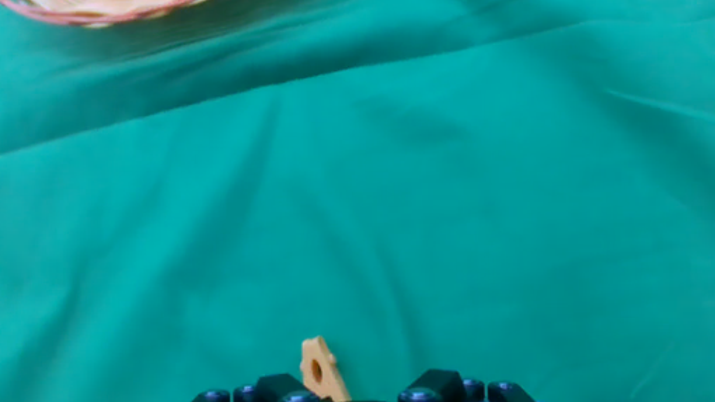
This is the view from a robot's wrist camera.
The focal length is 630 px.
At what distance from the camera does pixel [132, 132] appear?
343 millimeters.
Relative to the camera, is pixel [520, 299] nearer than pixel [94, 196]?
Yes.
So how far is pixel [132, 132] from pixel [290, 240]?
106 millimeters.
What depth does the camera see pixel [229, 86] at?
335 millimeters.
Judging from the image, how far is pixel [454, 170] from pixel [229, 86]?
127 millimeters.
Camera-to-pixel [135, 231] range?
335 millimeters.
